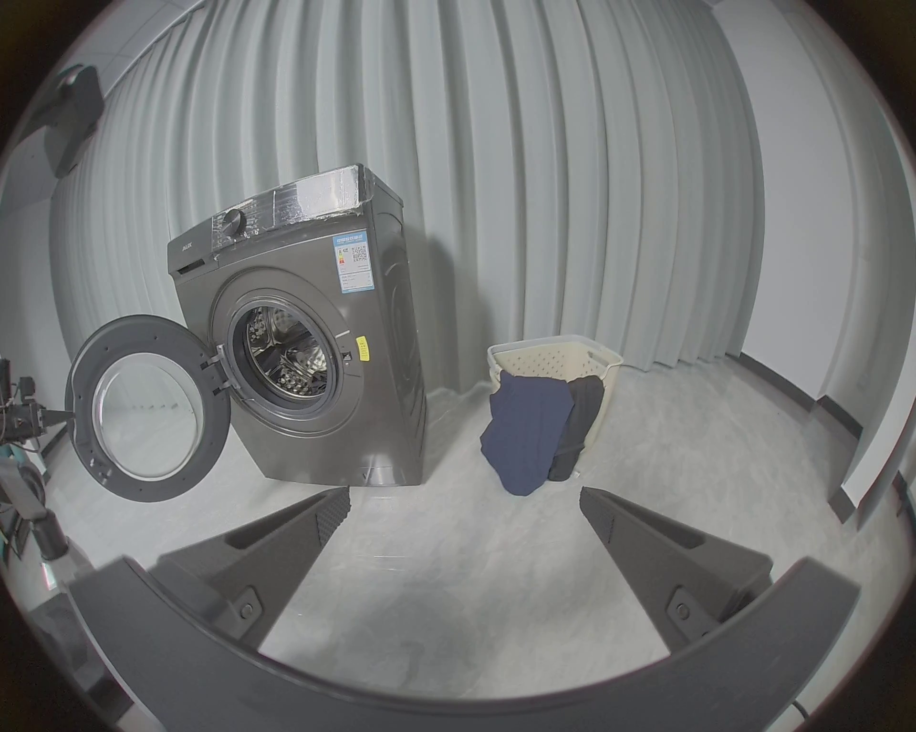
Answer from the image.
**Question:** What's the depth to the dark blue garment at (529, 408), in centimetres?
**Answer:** ~58.0 cm

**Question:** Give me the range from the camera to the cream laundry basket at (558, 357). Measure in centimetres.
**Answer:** ~87.3 cm

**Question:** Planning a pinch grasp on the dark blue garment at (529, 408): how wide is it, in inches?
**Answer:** ~7.5 in

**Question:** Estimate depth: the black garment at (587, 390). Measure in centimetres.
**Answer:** ~61.2 cm

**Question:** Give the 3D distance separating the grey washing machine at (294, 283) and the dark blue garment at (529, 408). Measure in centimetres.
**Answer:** ~59.5 cm

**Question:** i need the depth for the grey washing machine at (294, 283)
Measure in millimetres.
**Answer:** ~440 mm

